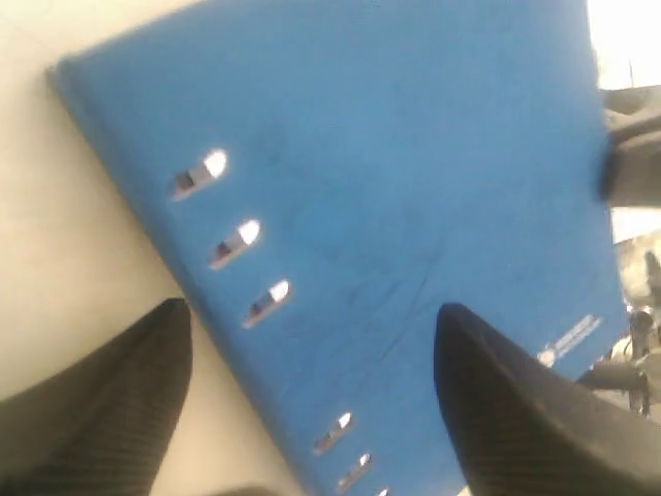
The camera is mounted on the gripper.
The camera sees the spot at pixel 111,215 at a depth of twelve centimetres.
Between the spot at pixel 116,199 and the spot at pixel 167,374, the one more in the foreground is the spot at pixel 167,374.
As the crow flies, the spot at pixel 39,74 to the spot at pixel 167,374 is seven centimetres.
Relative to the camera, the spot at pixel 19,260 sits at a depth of ten centimetres.
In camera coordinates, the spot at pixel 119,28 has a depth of thirteen centimetres.
